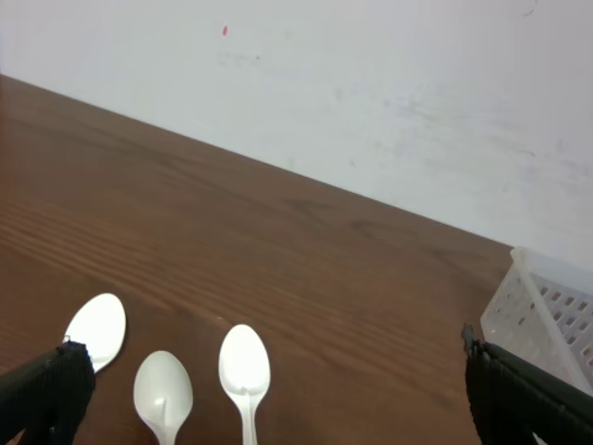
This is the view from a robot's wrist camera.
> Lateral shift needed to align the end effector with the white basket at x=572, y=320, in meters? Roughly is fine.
right 0.29 m
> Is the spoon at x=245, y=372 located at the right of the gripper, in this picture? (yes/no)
no
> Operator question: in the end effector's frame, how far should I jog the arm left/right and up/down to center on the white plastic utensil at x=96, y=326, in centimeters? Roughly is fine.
left 12 cm, down 11 cm
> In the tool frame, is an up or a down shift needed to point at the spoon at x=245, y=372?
down
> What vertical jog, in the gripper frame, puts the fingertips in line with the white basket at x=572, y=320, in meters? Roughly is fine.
down 0.18 m
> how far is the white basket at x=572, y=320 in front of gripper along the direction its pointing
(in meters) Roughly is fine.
around 0.24 m
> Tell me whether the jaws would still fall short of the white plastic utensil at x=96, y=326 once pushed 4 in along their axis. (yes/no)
yes
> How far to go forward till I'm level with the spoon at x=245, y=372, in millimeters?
around 136 mm
